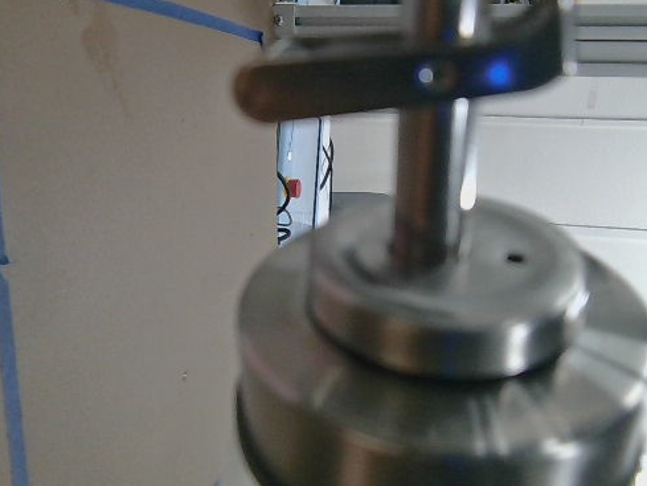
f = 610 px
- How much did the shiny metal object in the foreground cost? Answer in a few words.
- Can't tell from the photo.
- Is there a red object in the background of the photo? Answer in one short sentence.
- Yes, there is a small red object in the background.
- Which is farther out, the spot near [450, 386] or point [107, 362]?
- point [107, 362]
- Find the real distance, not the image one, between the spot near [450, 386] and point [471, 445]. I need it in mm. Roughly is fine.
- 11 millimetres
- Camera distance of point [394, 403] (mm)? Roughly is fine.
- 102 millimetres
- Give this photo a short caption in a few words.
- Blurry close-up of a round metal object
